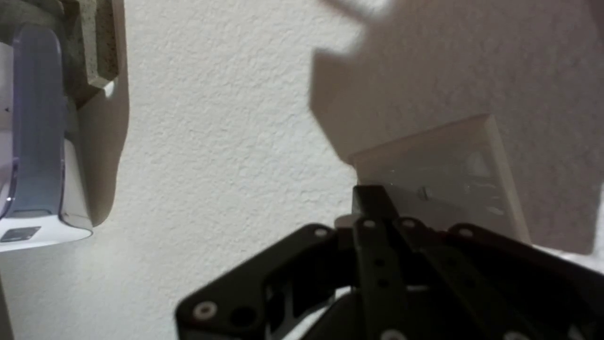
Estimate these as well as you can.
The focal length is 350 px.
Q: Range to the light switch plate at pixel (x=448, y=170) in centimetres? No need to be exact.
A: 16
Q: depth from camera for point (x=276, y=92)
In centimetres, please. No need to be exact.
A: 23
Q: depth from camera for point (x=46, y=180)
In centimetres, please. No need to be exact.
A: 27
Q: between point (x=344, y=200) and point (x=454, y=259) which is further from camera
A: point (x=344, y=200)
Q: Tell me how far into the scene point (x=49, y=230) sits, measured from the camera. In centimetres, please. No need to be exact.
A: 30
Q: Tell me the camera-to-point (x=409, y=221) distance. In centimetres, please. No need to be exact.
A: 13
